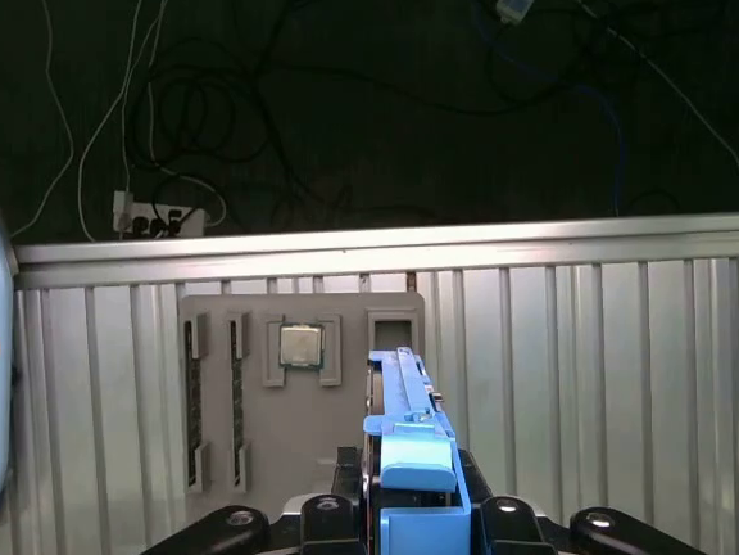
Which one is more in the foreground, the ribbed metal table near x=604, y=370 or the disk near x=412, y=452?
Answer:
the disk
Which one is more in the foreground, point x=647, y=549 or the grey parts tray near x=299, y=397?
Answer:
point x=647, y=549
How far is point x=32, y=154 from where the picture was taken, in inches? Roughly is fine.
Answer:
51 in
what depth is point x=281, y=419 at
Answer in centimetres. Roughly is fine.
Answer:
43 cm
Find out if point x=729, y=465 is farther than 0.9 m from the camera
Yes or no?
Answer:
no
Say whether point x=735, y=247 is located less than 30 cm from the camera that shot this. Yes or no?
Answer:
no
